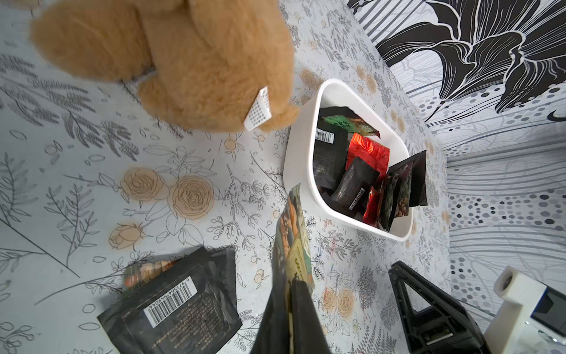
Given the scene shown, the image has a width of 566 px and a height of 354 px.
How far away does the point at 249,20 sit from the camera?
10.7cm

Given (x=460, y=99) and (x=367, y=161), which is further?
(x=460, y=99)

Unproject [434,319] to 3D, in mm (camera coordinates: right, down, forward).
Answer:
(163, 145, 217)

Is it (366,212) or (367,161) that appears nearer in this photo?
(366,212)

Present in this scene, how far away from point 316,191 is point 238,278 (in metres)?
0.12

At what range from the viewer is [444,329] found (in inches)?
8.25

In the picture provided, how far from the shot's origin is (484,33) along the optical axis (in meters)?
0.42

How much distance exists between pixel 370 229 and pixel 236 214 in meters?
0.16

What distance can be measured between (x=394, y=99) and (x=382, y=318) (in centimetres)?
46.2

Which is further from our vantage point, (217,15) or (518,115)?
(518,115)

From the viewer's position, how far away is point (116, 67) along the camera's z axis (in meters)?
0.14

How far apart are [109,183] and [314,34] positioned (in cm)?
35.0

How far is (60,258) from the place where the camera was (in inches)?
5.24

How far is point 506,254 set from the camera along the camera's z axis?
1.911 feet

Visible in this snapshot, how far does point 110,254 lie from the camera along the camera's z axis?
0.15 m

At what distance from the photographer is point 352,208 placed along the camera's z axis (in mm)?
293

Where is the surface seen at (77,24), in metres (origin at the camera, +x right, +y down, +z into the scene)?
(-0.125, -0.087, 0.120)

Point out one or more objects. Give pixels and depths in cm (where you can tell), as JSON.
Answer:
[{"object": "olive-tan tea bag", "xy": [295, 233]}, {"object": "well-filled storage box", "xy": [301, 147], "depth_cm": 21.8}]
